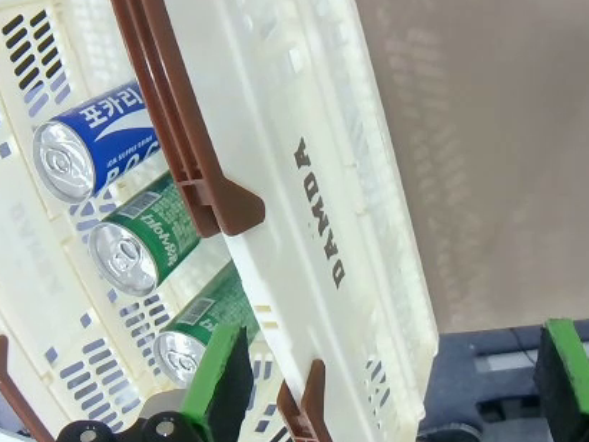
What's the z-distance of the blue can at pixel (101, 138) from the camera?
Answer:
27.7 cm
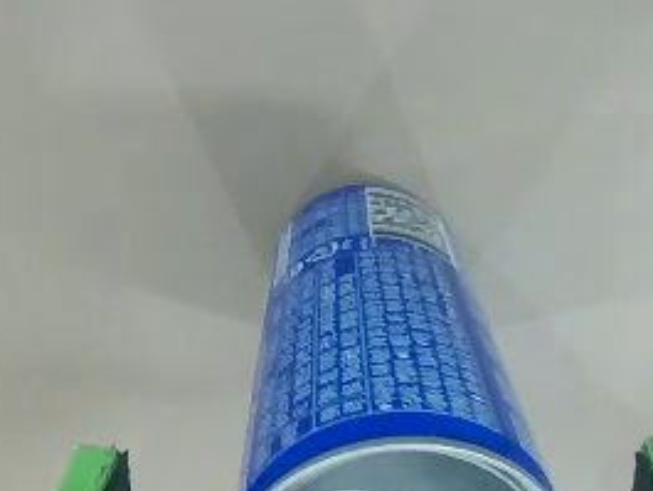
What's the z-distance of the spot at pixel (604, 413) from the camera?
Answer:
26.6 cm
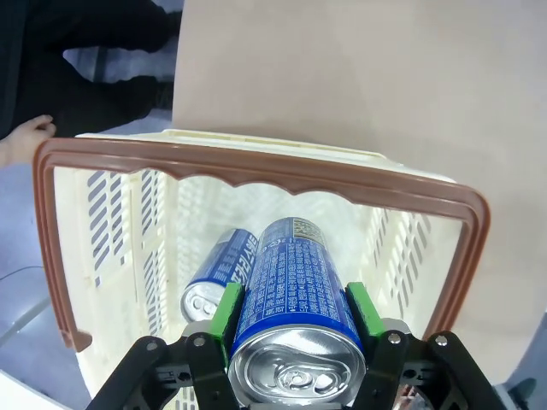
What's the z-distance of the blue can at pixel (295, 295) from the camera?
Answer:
11.2 cm
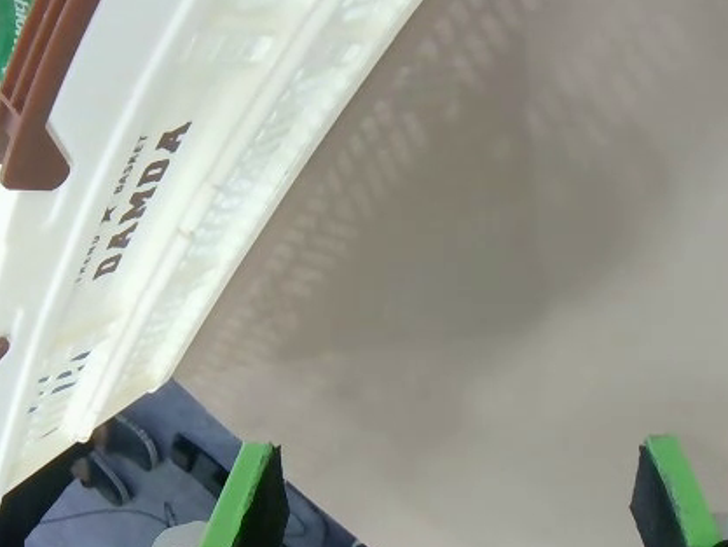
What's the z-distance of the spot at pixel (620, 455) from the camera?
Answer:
31.1 cm
